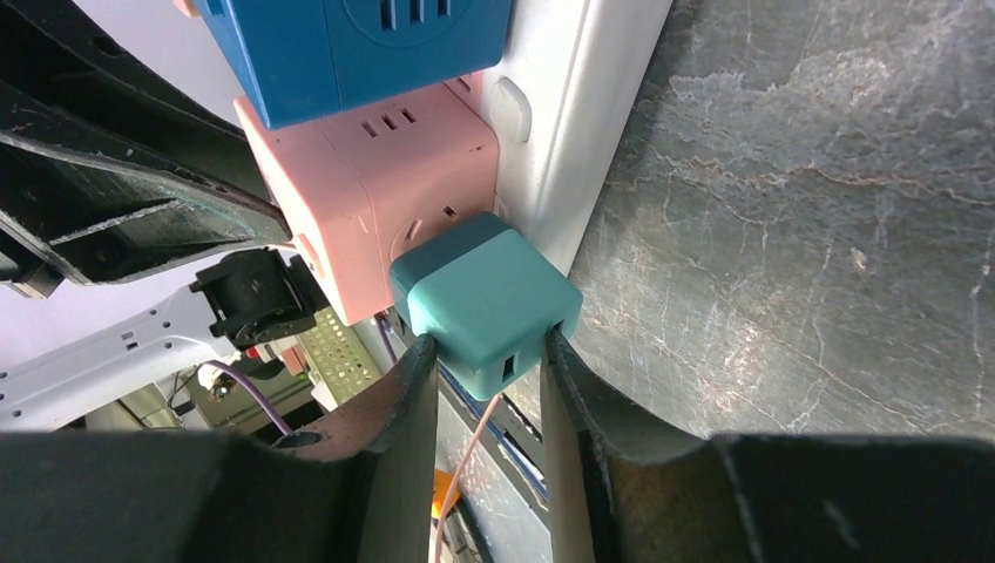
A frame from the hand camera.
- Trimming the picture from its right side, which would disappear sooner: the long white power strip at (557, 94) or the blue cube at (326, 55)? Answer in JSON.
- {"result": "the long white power strip"}
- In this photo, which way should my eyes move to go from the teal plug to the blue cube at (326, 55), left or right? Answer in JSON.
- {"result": "left"}
